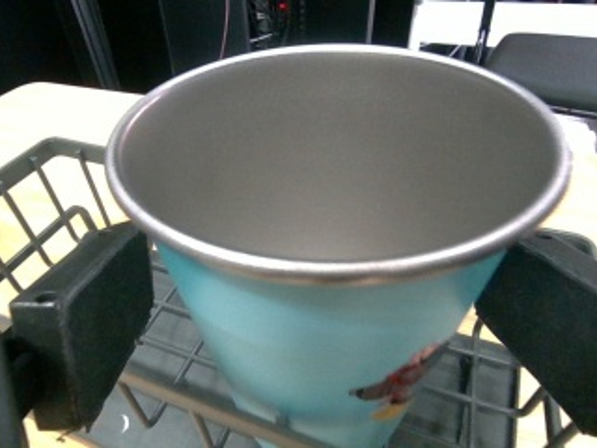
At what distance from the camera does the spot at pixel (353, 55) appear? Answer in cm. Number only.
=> 11.1
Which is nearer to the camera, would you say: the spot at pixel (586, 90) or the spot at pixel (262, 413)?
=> spot at pixel (262, 413)
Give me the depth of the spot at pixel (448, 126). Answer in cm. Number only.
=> 10.3
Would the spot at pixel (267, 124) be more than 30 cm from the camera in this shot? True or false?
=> false
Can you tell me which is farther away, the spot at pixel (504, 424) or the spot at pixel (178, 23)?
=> spot at pixel (178, 23)
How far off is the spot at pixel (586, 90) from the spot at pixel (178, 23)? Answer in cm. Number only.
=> 105.5
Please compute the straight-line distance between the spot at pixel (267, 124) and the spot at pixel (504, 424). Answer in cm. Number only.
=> 14.5
